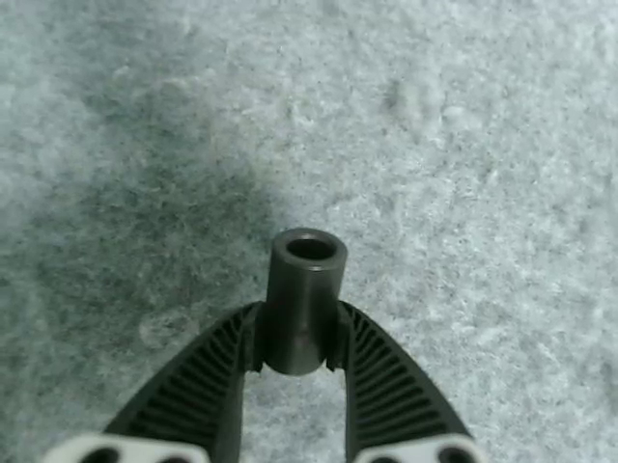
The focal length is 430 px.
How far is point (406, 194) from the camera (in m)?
0.170
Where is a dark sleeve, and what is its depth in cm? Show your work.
Position in the image: (302, 294)
Edge pixels: (291, 374), (309, 229)
Apparent size = √((309 - 291)² + (374 - 229)²) = 146 px
Real size ≈ 4.0 cm
Depth = focal length × real size / apparent size = 430 × 4.0 / 146 = 11.8 cm
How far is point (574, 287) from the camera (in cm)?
17.4
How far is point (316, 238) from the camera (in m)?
0.118
